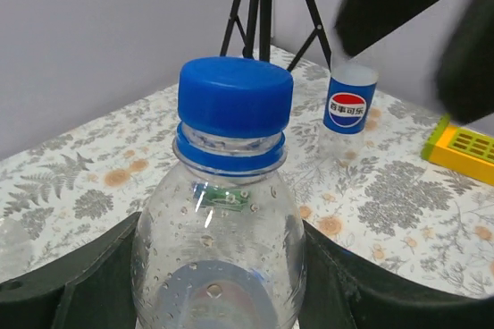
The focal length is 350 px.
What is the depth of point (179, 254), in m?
0.096
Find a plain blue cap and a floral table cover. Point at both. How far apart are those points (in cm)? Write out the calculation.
Plain blue cap: at (231, 97), depth ≈ 7.9 cm
Floral table cover: at (436, 226), depth ≈ 44.6 cm
Difference in the image plane ≈ 28.4 cm
Depth difference = 44.6 - 7.9 = 36.7 cm
Straight-line distance = √(difference in the image plane² + depth difference²) = √(28.4² + 36.7²) = 46.4 cm
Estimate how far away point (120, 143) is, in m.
0.616
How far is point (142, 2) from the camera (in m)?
0.640
